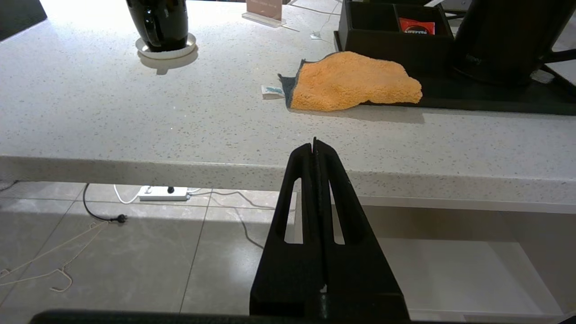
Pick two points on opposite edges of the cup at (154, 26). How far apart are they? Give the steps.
Actual size ≈ 7.9 cm
Opposite edges: (135, 26), (187, 26)
Apparent size = 187 − 135 = 52 px
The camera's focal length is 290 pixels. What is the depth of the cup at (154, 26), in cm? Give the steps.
Distance = focal length × actual size / apparent size = 290 × 7.9 / 52 = 44.1 cm
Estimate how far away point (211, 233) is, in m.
1.296
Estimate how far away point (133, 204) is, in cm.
137.7
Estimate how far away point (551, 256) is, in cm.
57.3
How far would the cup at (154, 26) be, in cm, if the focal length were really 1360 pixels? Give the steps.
Distance = focal length × actual size / apparent size = 1360 × 7.9 / 52 = 206.6 cm
